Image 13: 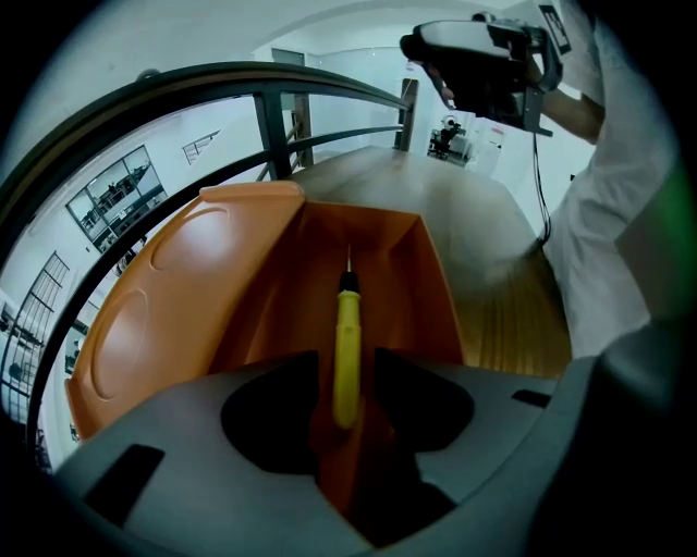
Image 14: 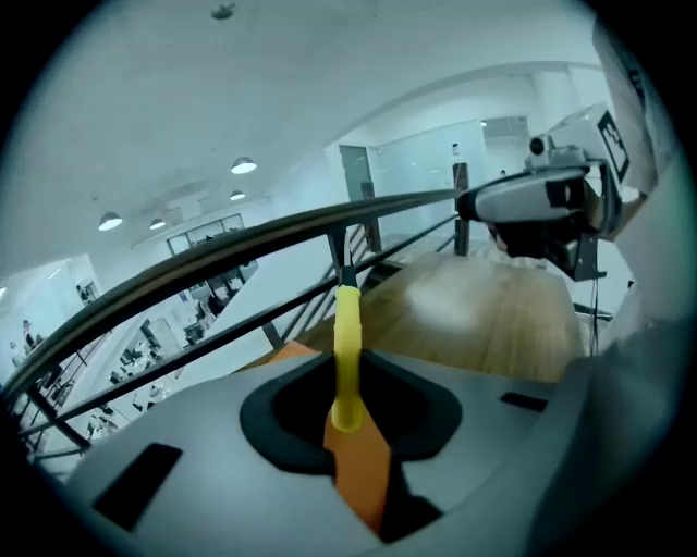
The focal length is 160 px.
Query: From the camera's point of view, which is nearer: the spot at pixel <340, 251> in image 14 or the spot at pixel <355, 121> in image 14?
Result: the spot at pixel <340, 251> in image 14
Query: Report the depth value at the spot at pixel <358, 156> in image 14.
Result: about 3.353 metres
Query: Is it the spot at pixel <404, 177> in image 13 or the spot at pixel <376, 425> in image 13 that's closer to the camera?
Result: the spot at pixel <376, 425> in image 13
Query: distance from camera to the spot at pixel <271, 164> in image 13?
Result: about 0.368 metres
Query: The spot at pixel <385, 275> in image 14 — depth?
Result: about 2.162 metres
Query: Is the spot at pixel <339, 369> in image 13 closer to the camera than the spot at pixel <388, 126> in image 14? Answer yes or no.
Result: yes
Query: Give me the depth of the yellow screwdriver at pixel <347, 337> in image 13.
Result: about 0.103 metres
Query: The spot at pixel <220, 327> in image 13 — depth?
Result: about 0.071 metres
